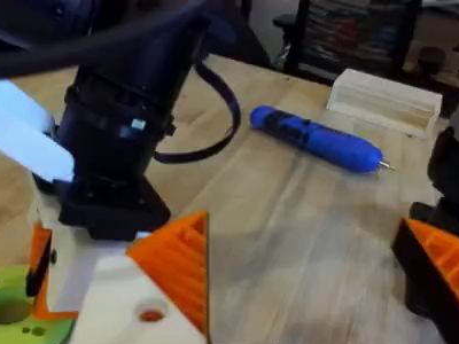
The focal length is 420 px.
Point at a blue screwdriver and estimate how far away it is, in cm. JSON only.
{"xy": [337, 147], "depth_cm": 57.9}
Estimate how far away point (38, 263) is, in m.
0.288
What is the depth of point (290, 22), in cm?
171.3
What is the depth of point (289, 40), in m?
1.761
